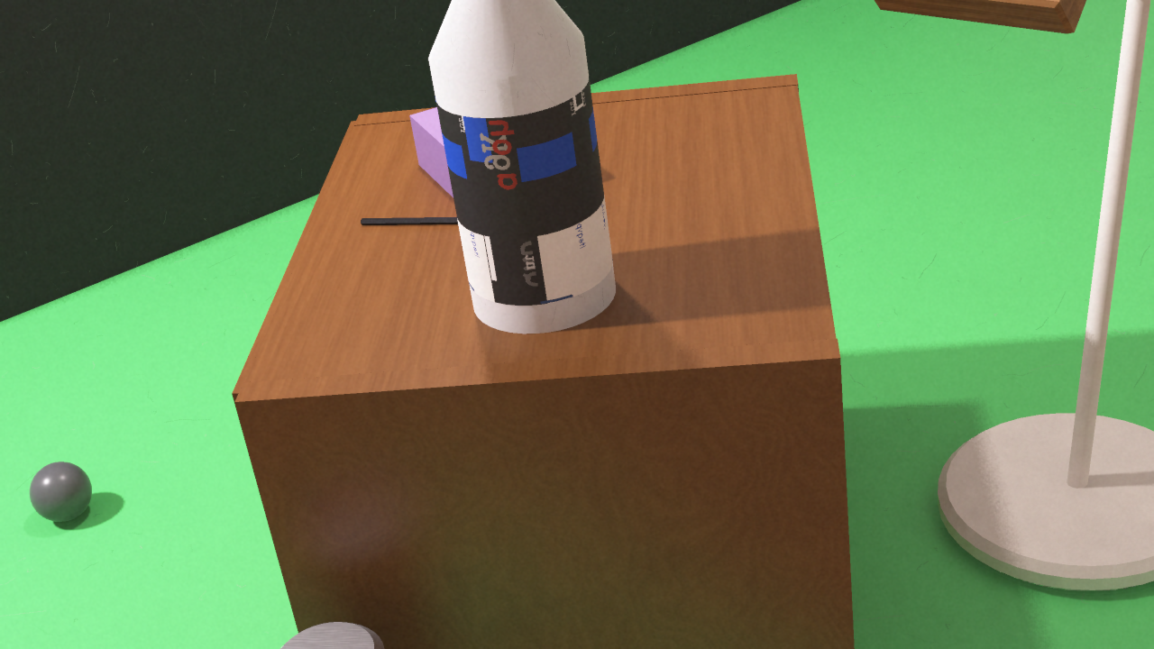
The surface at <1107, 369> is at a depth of 107.5 centimetres.
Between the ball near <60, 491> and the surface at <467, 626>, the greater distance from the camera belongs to the ball near <60, 491>.
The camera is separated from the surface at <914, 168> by 136.7 centimetres.
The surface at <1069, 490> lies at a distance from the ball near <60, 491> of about 63.4 centimetres.
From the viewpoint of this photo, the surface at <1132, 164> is 132.3 centimetres away.
